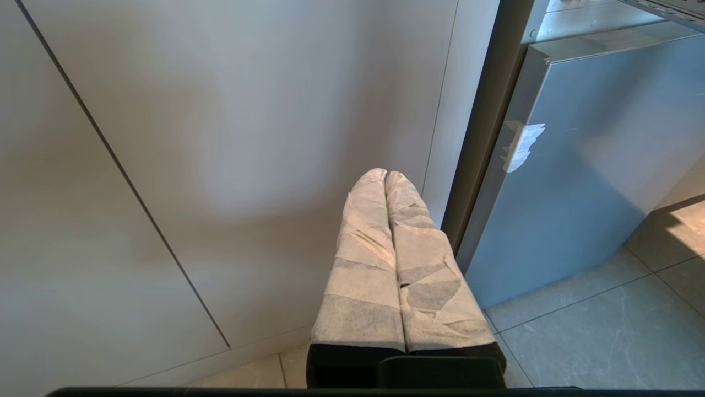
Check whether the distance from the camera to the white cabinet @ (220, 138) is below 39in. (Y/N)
Y.

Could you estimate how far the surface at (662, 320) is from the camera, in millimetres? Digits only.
1076

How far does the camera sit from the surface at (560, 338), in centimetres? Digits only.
103.8

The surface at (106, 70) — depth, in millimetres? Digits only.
370

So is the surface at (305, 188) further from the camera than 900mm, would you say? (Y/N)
N.

